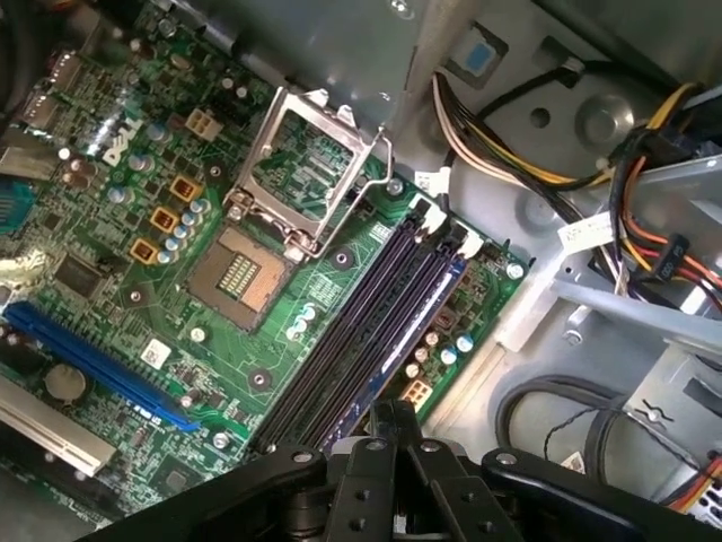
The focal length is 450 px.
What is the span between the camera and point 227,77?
0.212 meters

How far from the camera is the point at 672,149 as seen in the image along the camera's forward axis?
156 millimetres

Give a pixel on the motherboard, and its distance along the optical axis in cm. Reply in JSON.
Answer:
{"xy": [146, 259], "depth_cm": 21.7}

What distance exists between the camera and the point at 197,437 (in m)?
0.232

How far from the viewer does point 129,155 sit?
0.713 feet

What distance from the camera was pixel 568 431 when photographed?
24.3 cm

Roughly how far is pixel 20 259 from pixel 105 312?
50 millimetres

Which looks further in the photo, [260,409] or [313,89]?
[260,409]

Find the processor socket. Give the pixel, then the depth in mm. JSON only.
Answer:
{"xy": [305, 169], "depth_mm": 217}

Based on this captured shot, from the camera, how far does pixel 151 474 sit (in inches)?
9.23

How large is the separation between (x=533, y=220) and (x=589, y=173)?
0.122ft

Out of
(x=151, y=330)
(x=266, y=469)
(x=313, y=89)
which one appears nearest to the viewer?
(x=266, y=469)

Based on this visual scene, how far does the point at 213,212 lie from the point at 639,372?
23.7 centimetres

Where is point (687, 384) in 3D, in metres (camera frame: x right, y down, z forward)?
(0.134, 0.045, 0.182)

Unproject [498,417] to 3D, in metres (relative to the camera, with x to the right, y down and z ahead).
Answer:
(0.073, 0.075, 0.238)

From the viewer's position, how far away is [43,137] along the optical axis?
0.214 meters

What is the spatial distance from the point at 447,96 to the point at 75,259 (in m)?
0.197

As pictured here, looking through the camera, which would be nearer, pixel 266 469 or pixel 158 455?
pixel 266 469

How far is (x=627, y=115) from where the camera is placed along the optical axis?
0.223m

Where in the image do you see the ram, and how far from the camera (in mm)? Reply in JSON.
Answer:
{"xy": [406, 329], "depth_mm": 217}
